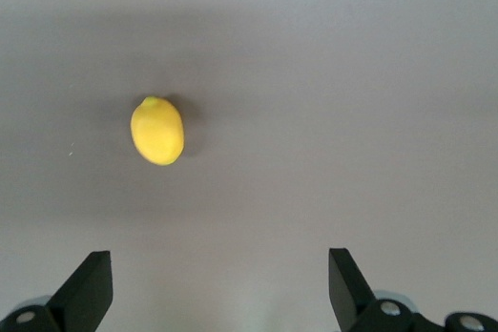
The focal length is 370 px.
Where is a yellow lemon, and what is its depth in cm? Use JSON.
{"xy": [156, 124], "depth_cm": 44.6}
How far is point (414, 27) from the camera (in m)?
0.46
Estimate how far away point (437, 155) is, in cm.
52.2
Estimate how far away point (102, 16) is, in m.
0.45
